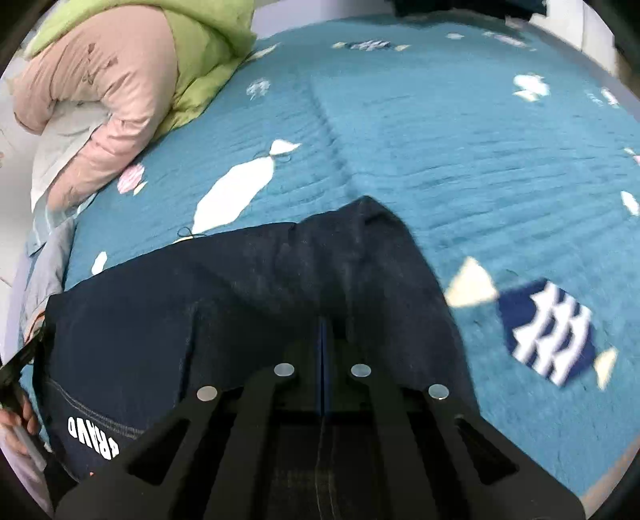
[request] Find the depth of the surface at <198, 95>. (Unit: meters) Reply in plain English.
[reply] The camera is separated from the surface at <198, 95> by 0.334 meters.
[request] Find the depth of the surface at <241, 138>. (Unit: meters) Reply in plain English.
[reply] The camera is separated from the surface at <241, 138> by 0.267 meters.
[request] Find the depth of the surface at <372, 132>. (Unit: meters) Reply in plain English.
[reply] The camera is separated from the surface at <372, 132> by 0.212 meters.
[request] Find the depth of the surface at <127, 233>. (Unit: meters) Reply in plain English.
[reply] The camera is separated from the surface at <127, 233> by 0.253 meters.
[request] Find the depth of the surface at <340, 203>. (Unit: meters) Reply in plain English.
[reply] The camera is separated from the surface at <340, 203> by 0.182 meters.
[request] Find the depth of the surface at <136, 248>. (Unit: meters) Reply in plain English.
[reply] The camera is separated from the surface at <136, 248> by 0.231 meters.
